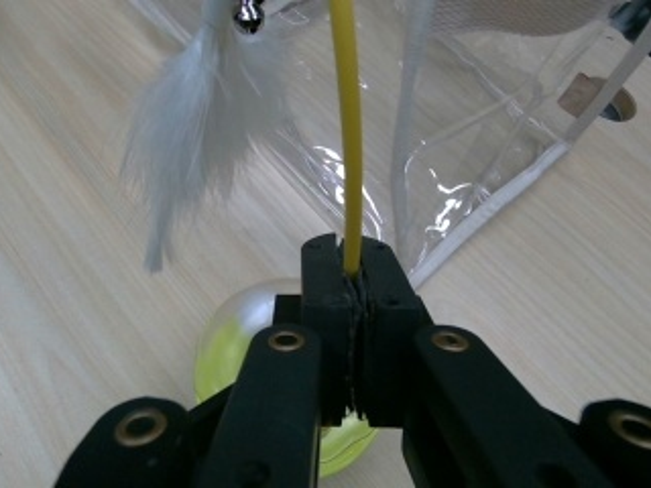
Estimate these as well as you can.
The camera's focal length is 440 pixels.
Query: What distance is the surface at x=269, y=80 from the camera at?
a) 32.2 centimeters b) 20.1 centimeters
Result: a
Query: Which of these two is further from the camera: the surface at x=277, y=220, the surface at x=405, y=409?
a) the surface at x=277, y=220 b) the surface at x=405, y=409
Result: a
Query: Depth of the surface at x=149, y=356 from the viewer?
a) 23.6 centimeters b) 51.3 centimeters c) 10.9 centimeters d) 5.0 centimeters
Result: a
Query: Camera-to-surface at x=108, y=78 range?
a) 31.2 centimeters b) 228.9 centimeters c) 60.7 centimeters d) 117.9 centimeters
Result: a
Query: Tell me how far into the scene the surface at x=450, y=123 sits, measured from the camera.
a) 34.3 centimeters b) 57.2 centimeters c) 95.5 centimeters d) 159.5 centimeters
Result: a
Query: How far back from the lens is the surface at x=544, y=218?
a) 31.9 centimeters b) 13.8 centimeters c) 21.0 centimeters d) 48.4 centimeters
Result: a
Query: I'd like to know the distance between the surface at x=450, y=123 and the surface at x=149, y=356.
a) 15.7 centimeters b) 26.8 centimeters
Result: b
